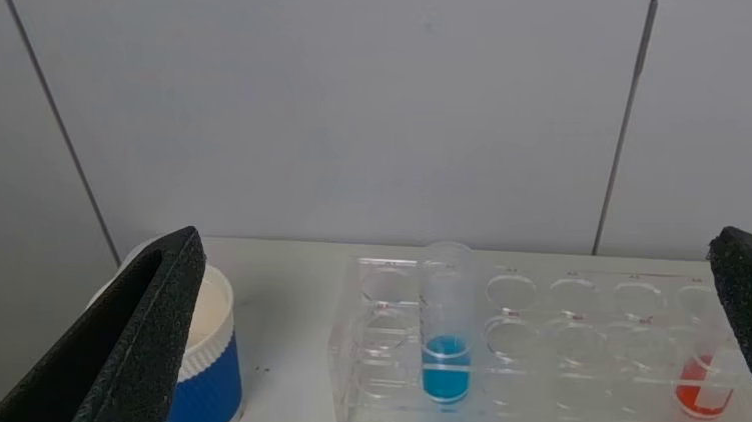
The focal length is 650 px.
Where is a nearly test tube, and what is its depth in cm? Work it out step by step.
Pixel: (441, 285)
Opposite edges: (421, 323), (473, 323)
Span in pixels = 473 - 421 = 52 px
Real span ≈ 2.8 cm
Distance from the camera = focal length · real span / span in pixels = 650 · 2.8 / 52 = 35.0 cm
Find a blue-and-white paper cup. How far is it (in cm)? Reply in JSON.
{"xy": [205, 412], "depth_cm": 37.7}
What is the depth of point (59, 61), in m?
0.451
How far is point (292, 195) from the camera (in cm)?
51.1
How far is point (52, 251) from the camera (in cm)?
60.2
